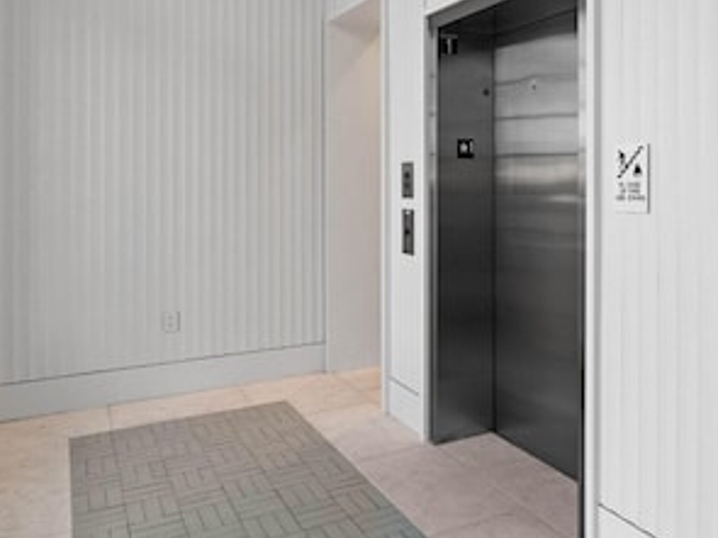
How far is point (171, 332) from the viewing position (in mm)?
4485

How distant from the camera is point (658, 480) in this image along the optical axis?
7.18 ft

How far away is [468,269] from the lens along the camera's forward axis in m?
3.57

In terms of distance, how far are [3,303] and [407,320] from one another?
2224 mm

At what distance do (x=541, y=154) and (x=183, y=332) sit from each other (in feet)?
8.24

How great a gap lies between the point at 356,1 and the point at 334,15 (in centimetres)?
38

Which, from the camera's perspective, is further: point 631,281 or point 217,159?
point 217,159

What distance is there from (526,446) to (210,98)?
2.77 metres

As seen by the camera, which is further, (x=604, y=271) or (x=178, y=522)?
(x=178, y=522)

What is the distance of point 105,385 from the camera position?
172 inches

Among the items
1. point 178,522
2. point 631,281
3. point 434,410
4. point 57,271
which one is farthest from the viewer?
point 57,271

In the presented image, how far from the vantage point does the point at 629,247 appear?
220cm

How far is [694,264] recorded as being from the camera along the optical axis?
6.38ft

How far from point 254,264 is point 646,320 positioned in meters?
2.93

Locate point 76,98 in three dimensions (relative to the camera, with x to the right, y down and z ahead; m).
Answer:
(-1.61, -1.01, 4.10)

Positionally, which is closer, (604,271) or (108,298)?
(604,271)

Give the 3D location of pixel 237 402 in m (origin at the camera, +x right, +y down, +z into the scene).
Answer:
(-0.69, 0.75, 4.35)

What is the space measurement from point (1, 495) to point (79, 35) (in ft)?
7.94

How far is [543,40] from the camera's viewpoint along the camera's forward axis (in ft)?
10.2

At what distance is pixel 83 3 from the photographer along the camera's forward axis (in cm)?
404

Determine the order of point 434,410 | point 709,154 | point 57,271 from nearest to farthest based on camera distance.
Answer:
point 709,154 < point 434,410 < point 57,271

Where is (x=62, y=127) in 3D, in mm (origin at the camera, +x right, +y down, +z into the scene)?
(-1671, -834, 4090)

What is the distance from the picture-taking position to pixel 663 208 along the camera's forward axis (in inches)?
80.0
